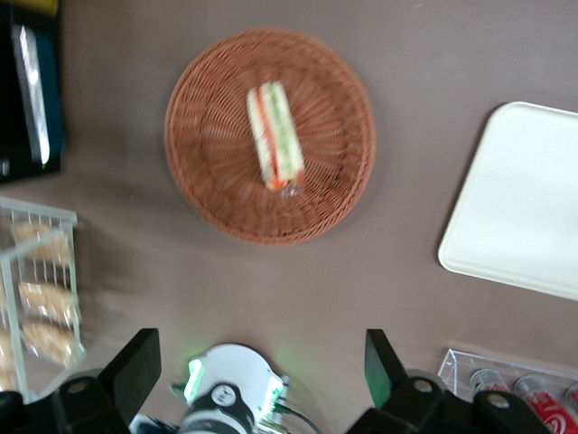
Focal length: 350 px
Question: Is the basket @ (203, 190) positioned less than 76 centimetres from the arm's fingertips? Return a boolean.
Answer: true

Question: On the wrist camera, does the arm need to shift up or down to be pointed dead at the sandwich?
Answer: up

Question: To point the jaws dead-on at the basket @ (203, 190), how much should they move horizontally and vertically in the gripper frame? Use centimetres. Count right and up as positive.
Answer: -12.0, 3.7

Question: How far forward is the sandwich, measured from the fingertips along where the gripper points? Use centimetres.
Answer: 29.4

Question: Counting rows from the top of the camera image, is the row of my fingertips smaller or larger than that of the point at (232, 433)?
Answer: smaller

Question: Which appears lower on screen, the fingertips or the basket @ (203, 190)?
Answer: the fingertips

